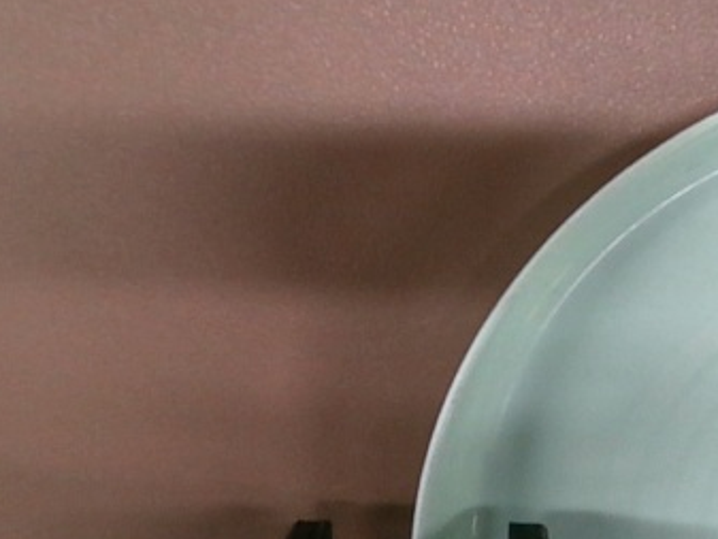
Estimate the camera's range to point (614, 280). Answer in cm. It's roughly 14.6 cm from the lens.
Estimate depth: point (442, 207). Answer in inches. Maybe 6.0 in.
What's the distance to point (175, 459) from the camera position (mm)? Its depth is about 170 mm.
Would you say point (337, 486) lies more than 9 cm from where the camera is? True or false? true
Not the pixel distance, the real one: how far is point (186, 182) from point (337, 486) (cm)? That's roughly 6.6 cm.
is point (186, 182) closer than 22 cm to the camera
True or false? true
